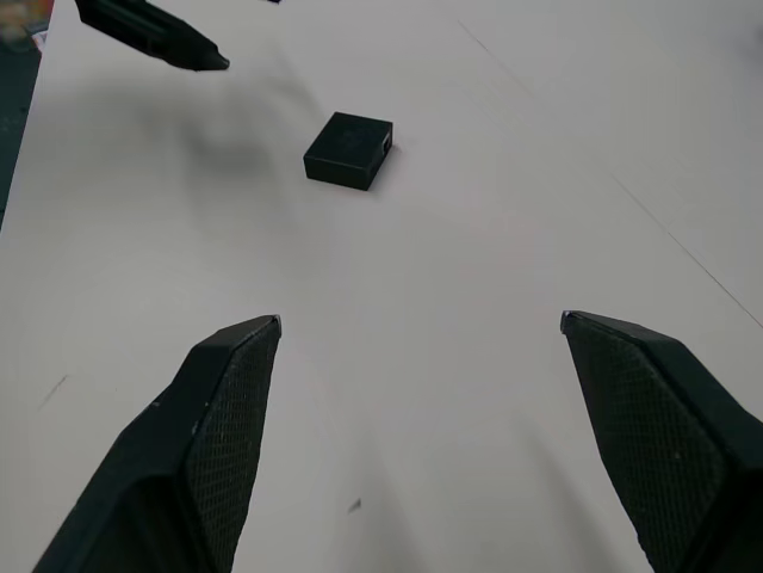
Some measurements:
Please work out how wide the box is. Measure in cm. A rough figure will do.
5 centimeters
